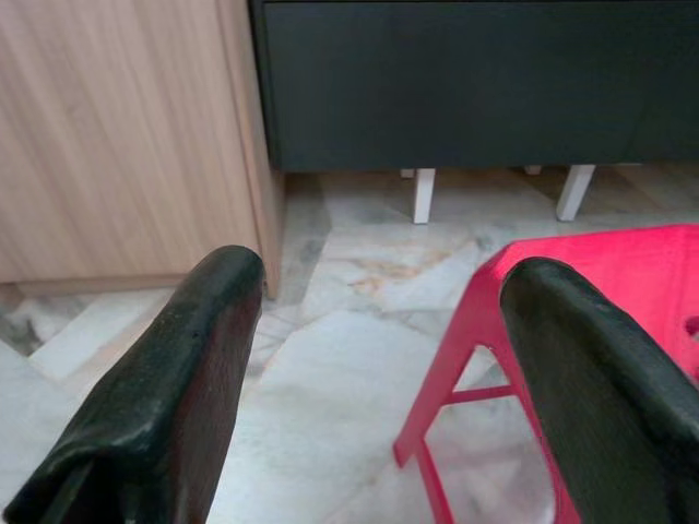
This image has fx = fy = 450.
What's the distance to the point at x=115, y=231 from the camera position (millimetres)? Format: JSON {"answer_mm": 799}
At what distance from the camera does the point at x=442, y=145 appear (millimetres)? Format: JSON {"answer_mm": 918}
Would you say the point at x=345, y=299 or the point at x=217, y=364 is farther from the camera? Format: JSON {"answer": "point at x=345, y=299"}
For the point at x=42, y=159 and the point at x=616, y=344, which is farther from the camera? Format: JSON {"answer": "point at x=42, y=159"}
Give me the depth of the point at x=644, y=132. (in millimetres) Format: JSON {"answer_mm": 931}
